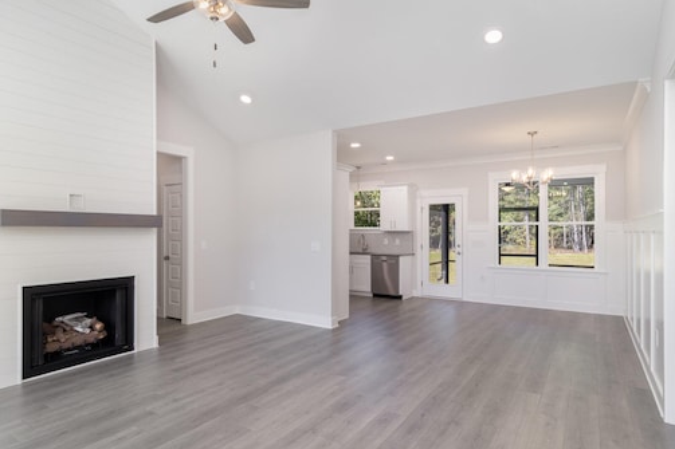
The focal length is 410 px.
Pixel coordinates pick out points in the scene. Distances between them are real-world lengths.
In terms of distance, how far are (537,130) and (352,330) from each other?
12.4 feet

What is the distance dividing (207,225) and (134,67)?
2.40 meters

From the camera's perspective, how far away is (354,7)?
3.86m

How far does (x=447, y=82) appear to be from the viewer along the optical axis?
14.8 ft

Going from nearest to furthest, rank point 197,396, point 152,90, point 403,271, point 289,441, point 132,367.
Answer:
point 289,441 < point 197,396 < point 132,367 < point 152,90 < point 403,271

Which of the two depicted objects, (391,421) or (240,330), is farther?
(240,330)

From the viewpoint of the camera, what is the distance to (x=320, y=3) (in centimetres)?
390

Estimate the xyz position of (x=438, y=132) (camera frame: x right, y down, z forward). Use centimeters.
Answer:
(141, -130, 597)

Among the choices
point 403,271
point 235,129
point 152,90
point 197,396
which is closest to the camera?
point 197,396

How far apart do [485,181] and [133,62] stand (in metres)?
6.14

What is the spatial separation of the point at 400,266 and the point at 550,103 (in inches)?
169

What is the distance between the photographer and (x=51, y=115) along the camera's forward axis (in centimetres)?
369

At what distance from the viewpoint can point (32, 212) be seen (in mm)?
3367

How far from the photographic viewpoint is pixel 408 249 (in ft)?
28.0

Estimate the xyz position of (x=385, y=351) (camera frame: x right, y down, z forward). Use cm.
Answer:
(53, 143, 453)

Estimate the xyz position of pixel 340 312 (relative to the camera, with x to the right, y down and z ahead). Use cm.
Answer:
(3, 135, 613)

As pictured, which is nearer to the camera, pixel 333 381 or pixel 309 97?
pixel 333 381

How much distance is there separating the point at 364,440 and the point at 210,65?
14.6 feet

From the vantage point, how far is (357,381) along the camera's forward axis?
3.60 metres

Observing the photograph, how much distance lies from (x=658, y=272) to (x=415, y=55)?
2847 mm

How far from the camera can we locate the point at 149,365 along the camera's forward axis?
3.88 meters

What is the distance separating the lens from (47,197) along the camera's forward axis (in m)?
3.63

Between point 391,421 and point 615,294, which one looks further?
point 615,294
